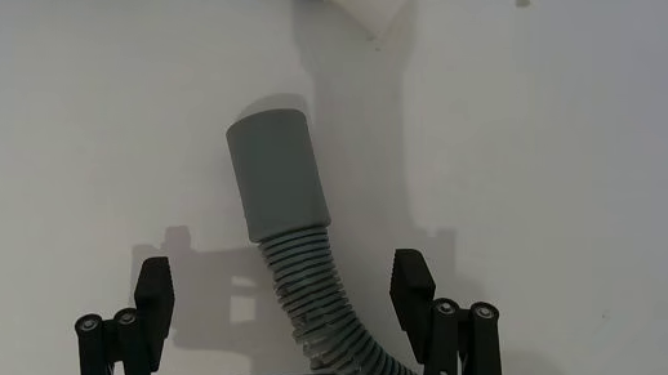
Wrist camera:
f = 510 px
From the image, estimate how long the plain grey cuff really is. I'd guess 1.5 in.
I'd like to know the width of the plain grey cuff. I'd put it at 1.0 in.
